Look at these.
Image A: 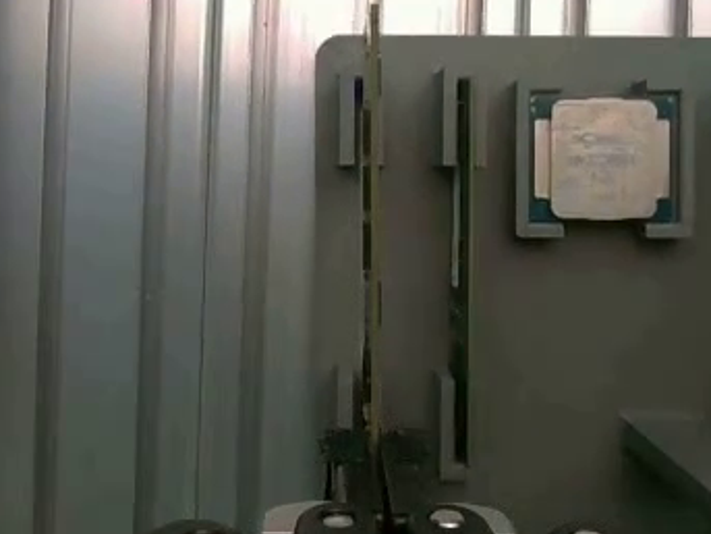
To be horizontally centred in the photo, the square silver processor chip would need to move left.
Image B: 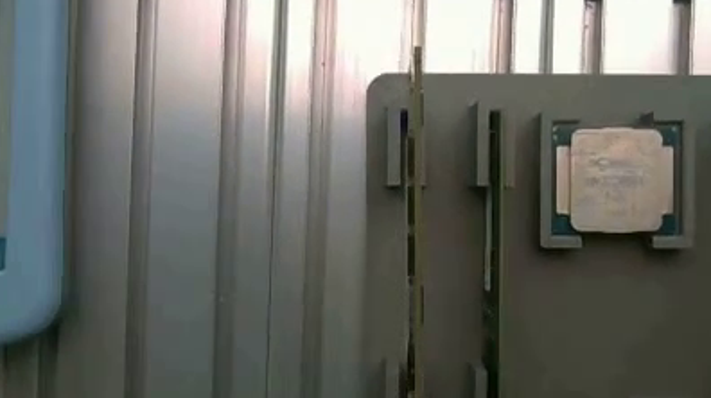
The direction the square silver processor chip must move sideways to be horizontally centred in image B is left.
